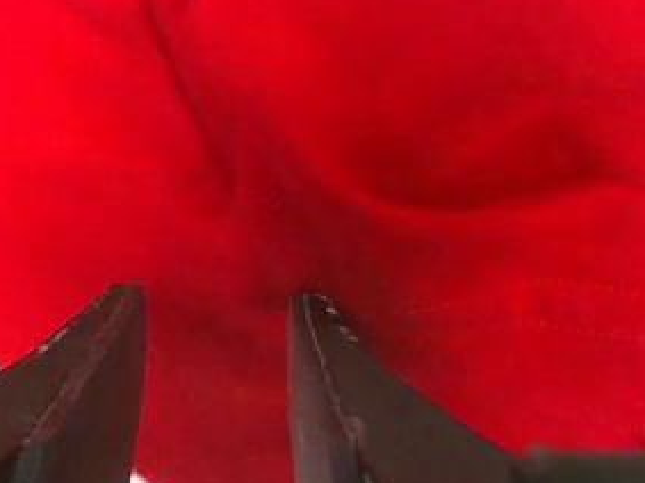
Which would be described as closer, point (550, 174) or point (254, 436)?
point (550, 174)

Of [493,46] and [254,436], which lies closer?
[493,46]

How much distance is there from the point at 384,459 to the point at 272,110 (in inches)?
3.08

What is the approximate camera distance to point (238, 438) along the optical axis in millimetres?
179

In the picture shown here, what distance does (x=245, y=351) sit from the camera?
16.9 centimetres

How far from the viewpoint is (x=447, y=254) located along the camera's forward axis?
0.155 m

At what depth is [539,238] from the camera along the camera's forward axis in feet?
0.504

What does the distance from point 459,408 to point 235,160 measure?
0.202ft

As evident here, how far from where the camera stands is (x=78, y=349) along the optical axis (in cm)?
11.3

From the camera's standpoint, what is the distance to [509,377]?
0.163 meters

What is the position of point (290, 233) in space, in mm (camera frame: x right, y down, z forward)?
(-6, -1, 156)

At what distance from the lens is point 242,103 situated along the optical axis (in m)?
0.146

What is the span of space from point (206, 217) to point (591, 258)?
6.6 centimetres

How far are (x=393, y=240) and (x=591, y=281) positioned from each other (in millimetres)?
34

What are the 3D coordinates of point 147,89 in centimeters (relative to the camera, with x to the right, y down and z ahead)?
(-3.1, -2.6, 15.3)

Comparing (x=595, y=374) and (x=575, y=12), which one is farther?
(x=595, y=374)

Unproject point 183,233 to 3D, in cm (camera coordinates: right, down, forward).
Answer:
(-2.5, -0.1, 16.0)

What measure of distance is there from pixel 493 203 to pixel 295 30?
44mm

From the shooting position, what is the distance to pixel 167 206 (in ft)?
0.521

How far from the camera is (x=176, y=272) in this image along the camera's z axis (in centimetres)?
16.3

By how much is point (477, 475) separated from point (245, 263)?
3.50 inches
